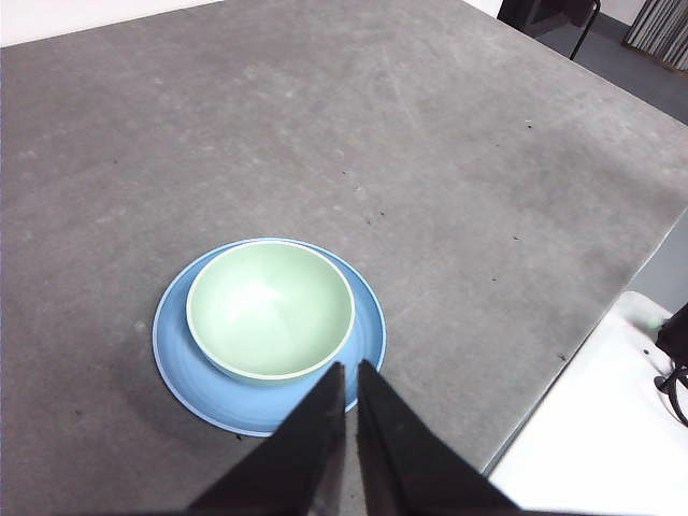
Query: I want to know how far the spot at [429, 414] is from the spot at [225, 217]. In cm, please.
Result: 29.4cm
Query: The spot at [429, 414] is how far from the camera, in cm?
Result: 42.8cm
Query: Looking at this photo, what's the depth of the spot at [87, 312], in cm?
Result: 43.4cm
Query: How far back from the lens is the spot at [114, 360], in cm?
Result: 41.0cm
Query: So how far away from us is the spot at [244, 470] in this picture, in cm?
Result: 7.6cm
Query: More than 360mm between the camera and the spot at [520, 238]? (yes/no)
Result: yes
